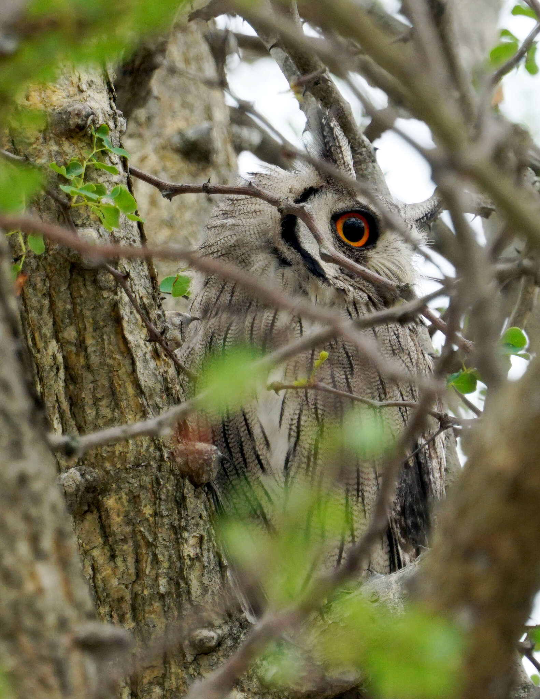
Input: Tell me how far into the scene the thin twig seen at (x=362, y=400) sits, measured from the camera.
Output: It's roughly 0.438 meters from the lens.
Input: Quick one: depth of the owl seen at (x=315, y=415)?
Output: I'd estimate 0.546 meters.
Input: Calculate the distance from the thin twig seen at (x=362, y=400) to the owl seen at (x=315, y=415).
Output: 0.110 meters or so.
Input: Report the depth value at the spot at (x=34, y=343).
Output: Looks like 0.500 meters.
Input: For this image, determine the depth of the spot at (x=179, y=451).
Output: The depth is 0.513 meters.
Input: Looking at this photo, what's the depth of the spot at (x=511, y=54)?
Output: 0.549 meters, roughly.
